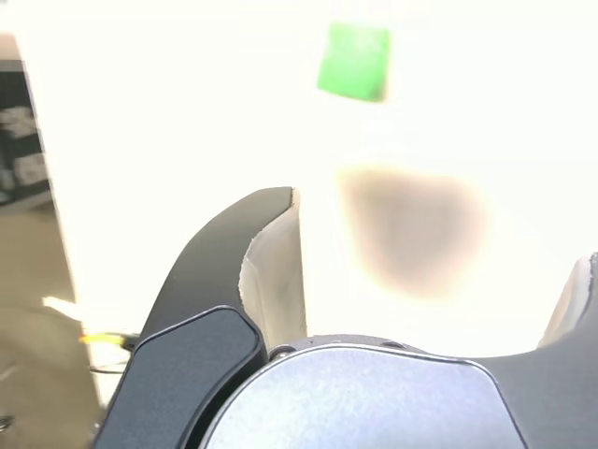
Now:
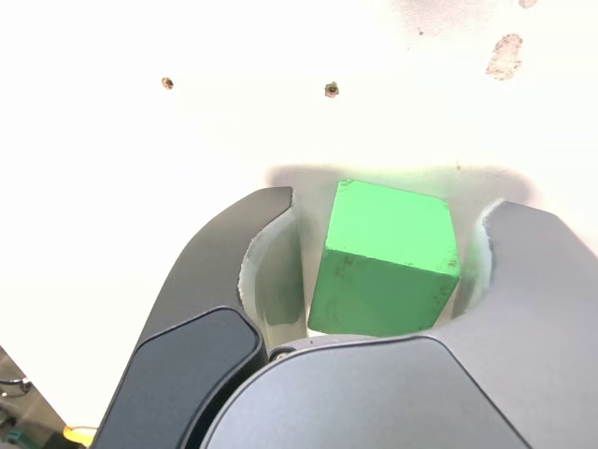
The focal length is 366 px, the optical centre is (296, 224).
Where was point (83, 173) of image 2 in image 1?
[178, 39]
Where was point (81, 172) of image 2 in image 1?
[177, 38]
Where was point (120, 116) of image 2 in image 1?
out of view
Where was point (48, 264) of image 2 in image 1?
[129, 124]
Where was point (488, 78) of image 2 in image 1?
out of view
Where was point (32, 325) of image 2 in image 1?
[94, 196]
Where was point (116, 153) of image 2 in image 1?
[203, 22]
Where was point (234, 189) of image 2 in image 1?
[271, 41]
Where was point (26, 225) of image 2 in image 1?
[125, 89]
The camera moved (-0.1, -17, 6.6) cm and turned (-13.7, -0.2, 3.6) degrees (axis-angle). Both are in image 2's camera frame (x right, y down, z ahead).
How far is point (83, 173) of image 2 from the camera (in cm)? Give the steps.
In image 1: (178, 39)
Lens distortion: small
Corrected for the turn = (178, 39) rotated by (13.7, 0.2, -3.6) degrees = (143, -78)
Disparity in y = -78 − 173 = -251 px
Pixels from centre = -78 − 224 = -302 px
Depth = (focal length × move down − pixels from centre × move ahead) ÷ disparity = (366 × (-17) − (-302) × 6.6) ÷ (-251) = (-6222 − (-1993.2)) ÷ (-251) = -4228.8 ÷ (-251) = 16.8 cm
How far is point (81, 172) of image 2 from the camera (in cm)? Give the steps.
In image 1: (177, 38)
Lens distortion: small
Corrected for the turn = (177, 38) rotated by (13.7, 0.2, -3.6) degrees = (142, -80)
Disparity in y = -80 − 172 = -252 px
Pixels from centre = -80 − 224 = -304 px
Depth = (focal length × move down − pixels from centre × move ahead) ÷ disparity = (366 × (-17) − (-304) × 6.6) ÷ (-252) = (-6222 − (-2006.4)) ÷ (-252) = -4215.6 ÷ (-252) = 16.7 cm
